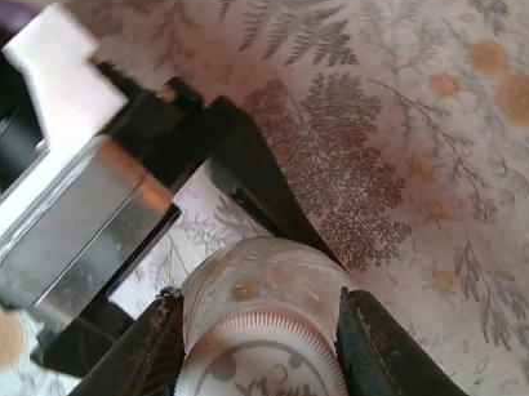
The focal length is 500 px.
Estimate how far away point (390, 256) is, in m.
0.334
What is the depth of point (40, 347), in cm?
16.0
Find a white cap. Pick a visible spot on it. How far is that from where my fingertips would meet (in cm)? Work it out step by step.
Where the fingertips would meet: at (258, 320), depth ~ 9.6 cm
White cap: at (262, 388), depth ~ 8.2 cm
Forward = object depth - fingertip depth = 8.2 - 9.6 = -1.4 cm
Right of the fingertips ~ 0.0 cm
Down from the fingertips ~ 0.7 cm
Total distance = sqrt(forward**2 + right**2 + down**2) = sqrt((-1.4)**2 + 0.0**2 + 0.7**2) = 1.6 cm
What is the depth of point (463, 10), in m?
0.379
